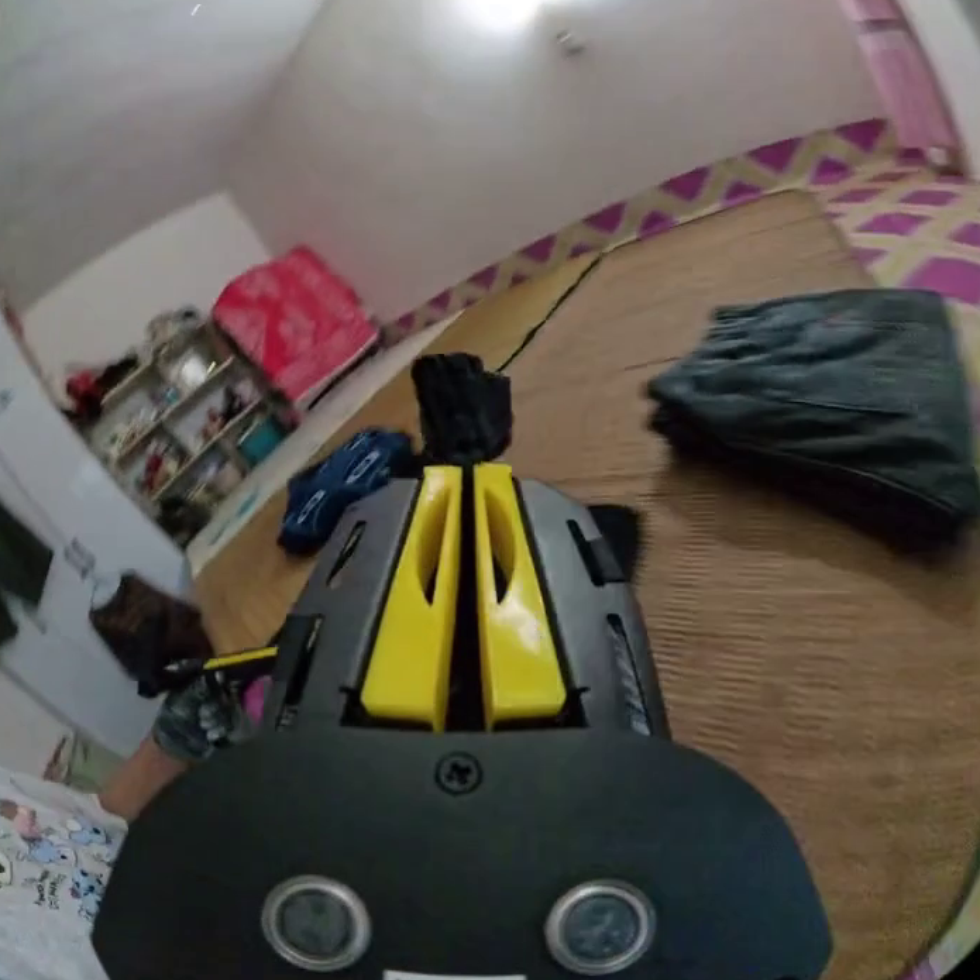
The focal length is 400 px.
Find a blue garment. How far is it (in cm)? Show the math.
Location: (375, 457)
Opposite edges: (279, 535), (404, 433)
Apparent span = sqrt((404 - 279)^2 + (535 - 433)^2) = 161 px
True span ≈ 34.0 cm
Distance = focal length * true span / apparent span = 400 * 34.0 / 161 = 84.5 cm
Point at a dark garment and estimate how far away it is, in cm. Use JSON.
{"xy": [812, 387], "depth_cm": 27.3}
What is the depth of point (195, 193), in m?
2.240
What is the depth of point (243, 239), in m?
2.632
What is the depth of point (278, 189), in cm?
228.1
